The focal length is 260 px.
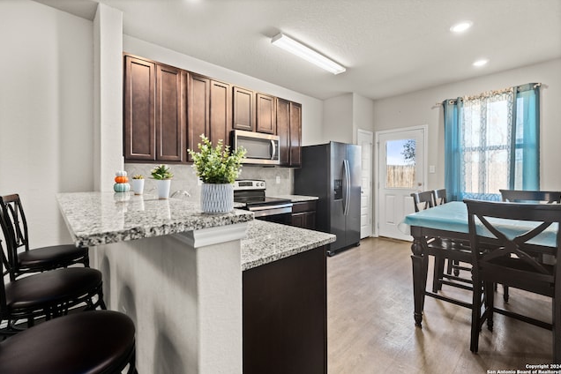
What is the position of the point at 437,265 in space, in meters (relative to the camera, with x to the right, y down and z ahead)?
(1.55, 0.78, 2.59)

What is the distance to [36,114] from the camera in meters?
2.27

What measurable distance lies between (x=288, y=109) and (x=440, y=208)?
255 cm

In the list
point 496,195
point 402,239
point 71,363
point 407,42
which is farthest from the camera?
point 402,239

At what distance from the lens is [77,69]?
97.4 inches

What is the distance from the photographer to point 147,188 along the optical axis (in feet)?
9.84

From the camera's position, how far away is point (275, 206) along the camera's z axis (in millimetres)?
3493

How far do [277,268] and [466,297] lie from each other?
2.52 meters

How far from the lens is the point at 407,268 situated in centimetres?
344

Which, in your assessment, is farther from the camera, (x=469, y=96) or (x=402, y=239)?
(x=402, y=239)

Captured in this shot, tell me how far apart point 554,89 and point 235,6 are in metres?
4.13

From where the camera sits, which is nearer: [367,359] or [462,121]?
[367,359]

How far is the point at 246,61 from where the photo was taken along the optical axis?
348 centimetres

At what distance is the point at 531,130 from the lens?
3.47m

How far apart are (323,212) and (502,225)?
8.16 feet

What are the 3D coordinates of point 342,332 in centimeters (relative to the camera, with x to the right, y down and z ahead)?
(49, 115, 207)

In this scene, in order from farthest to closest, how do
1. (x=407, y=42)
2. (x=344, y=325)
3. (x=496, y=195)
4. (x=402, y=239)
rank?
(x=402, y=239)
(x=496, y=195)
(x=407, y=42)
(x=344, y=325)

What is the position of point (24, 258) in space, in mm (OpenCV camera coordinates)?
(-1591, 446, 1622)

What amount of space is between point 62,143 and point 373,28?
322 cm

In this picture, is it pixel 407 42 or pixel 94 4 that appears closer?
pixel 94 4

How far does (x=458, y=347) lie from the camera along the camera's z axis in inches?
73.0

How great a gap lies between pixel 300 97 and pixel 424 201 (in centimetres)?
300

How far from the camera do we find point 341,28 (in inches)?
106
